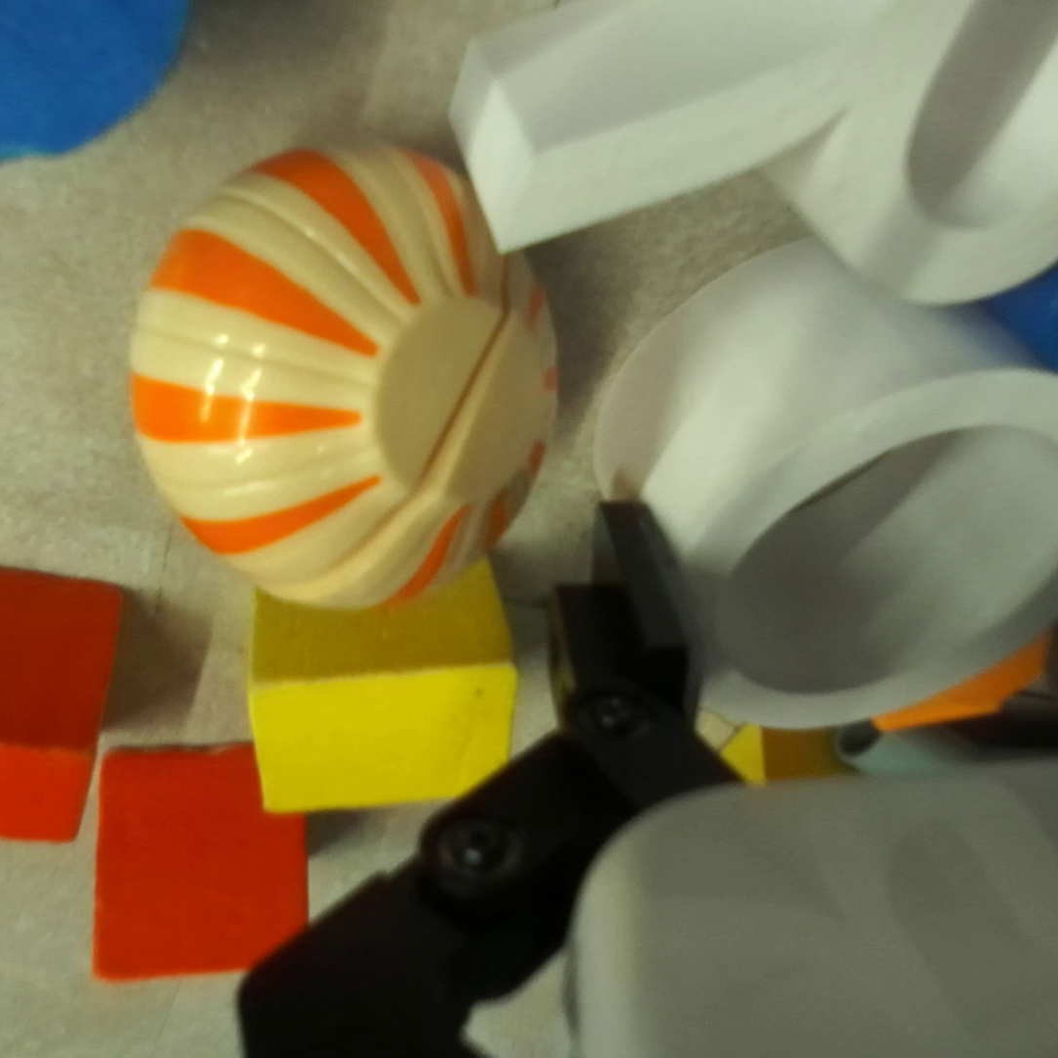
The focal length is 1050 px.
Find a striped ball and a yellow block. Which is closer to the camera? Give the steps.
Striped ball: pixel (283, 393), depth ~ 10.8 cm
Yellow block: pixel (379, 726), depth ~ 16.0 cm
Compare the depths: 10.8 < 16.0
Closer: striped ball
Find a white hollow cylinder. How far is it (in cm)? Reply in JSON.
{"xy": [773, 423], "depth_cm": 12.7}
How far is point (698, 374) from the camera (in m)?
0.143
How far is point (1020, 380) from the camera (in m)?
0.120
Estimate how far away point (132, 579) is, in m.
0.180
